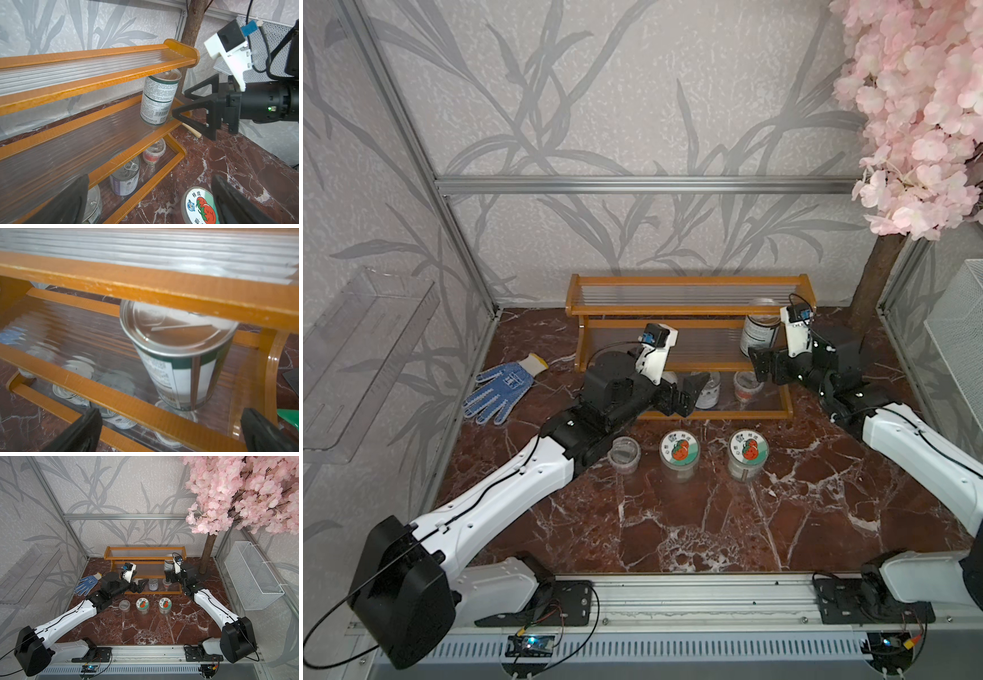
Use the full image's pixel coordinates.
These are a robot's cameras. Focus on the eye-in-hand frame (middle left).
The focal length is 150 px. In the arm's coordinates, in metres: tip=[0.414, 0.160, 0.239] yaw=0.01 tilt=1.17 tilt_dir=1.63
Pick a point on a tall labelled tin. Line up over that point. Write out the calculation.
Tall labelled tin: at (181, 360)
Spot straight below the gripper: (179, 432)
Gap right in the image ≈ 0.009 m
Gap up in the image ≈ 0.014 m
Image right, in the arm's axes = (cos(yaw), sin(yaw)) = (cos(0.01), sin(0.01)) = (1.000, 0.010)
Image up, in the arm's axes = (-sin(yaw), cos(yaw)) = (-0.010, 1.000)
Move = gap right · image right + gap up · image up = 0.009 · (1.000, 0.010) + 0.014 · (-0.010, 1.000) = (0.009, 0.014) m
New position = tip + move = (0.414, 0.160) + (0.009, 0.014) = (0.423, 0.174) m
Length of the move = √(0.009² + 0.014²) = 0.017 m
Lined up to begin with (within 0.02 m)? 0.017 < 0.02, so yes
